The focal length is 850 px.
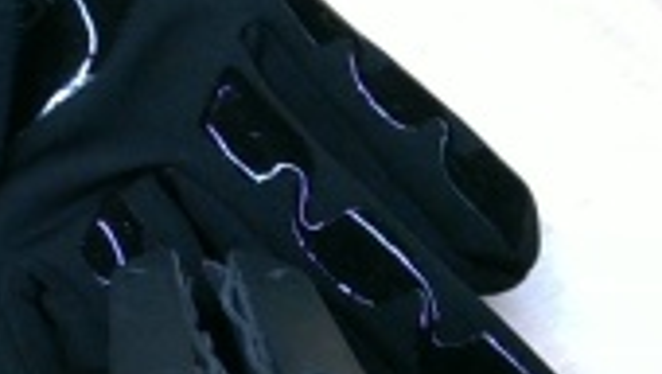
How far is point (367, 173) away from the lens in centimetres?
11.7

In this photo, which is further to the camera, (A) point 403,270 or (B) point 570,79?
(B) point 570,79

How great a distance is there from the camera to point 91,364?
104 mm

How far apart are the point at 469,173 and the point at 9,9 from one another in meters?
0.073

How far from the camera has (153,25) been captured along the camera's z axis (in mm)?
130

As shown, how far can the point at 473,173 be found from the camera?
113 mm

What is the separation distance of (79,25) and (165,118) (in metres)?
0.024

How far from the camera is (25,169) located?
0.119 meters

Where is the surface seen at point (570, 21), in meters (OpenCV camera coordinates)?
(0.040, -0.029, 0.165)

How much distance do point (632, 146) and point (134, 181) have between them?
0.287 feet

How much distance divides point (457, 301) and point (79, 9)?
0.073 meters

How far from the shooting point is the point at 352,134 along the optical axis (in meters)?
0.120

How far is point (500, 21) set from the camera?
16.4 centimetres

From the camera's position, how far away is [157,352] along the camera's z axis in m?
0.076

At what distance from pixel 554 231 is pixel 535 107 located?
22mm

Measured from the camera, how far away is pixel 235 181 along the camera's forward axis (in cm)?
11.3

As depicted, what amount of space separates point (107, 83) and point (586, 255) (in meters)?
0.083

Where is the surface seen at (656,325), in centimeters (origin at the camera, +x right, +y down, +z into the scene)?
(5.0, 2.3, 14.9)

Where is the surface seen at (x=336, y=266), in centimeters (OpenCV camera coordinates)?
(0.0, 1.0, 10.6)
